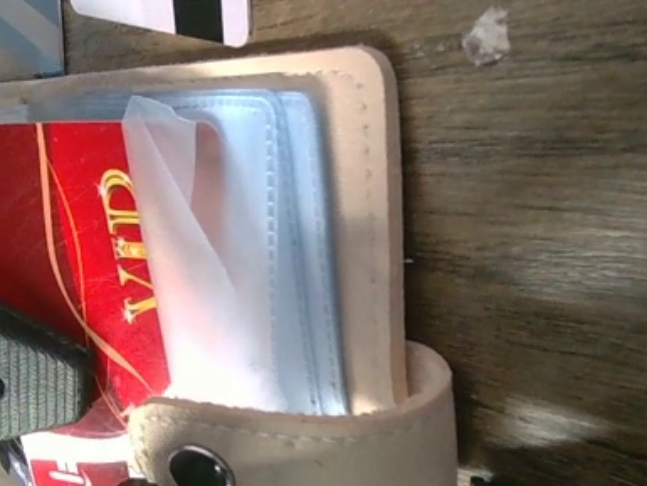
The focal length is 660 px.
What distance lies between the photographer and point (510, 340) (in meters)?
0.083

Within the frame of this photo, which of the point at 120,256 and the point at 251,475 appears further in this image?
the point at 120,256

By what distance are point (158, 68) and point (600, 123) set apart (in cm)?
7.4

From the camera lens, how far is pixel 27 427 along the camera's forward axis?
4.92 inches

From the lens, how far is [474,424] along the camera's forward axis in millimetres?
92

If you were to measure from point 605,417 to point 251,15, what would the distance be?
0.072 m

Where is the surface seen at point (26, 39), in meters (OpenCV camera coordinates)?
(-0.068, -0.046, 0.149)

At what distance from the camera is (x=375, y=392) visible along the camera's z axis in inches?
3.71

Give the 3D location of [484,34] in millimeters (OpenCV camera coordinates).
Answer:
(17, -22, 72)

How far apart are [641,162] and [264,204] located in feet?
0.167

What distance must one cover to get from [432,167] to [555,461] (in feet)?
0.135

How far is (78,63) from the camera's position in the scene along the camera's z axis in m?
0.138

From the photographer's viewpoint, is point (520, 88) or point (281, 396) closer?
point (520, 88)

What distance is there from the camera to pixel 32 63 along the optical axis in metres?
0.151

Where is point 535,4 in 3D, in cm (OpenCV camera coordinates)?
(2.1, -2.4, 6.7)

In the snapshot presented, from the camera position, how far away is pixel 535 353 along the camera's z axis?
0.081 metres

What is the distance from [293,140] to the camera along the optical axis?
9.2 centimetres

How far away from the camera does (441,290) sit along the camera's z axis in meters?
0.088

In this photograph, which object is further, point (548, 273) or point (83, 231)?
point (83, 231)

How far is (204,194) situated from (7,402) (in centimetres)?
6.0
